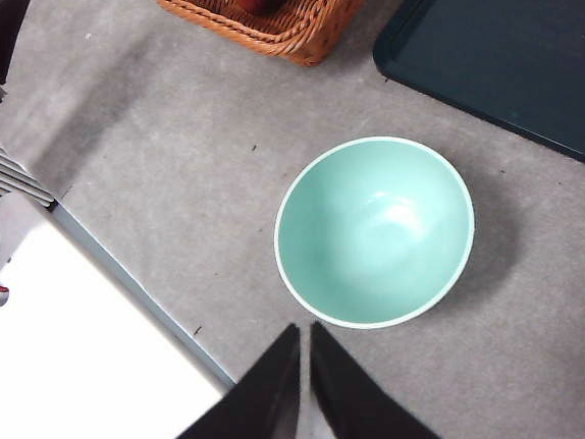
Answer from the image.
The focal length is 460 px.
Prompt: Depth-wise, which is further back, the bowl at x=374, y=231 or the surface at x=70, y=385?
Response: The surface at x=70, y=385 is further away.

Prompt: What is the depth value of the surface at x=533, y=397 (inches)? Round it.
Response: 10 inches.

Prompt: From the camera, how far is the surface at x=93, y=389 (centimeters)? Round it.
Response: I'd estimate 38 centimeters.

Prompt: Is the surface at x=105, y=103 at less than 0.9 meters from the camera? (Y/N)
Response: Y.

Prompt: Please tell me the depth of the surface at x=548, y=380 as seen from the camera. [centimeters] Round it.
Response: Around 26 centimeters.

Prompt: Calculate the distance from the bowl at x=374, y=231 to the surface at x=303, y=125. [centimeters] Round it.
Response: Somewhere around 12 centimeters.

